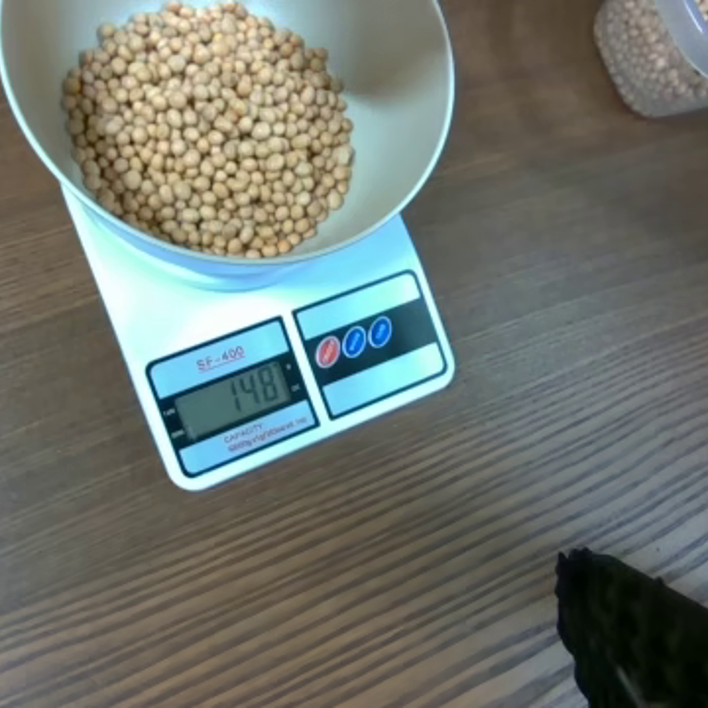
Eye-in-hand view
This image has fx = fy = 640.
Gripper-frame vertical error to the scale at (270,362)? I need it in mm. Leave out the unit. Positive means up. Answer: -63
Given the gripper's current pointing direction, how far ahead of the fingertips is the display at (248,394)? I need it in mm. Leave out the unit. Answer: 190
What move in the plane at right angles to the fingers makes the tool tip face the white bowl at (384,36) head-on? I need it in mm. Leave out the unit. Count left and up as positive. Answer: -46, +75
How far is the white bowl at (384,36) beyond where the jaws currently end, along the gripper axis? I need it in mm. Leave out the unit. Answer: 239
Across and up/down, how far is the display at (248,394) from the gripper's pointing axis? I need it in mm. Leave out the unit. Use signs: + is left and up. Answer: +14, -76
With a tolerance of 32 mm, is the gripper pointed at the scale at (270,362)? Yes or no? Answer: no
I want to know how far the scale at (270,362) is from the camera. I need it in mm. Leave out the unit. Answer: 300
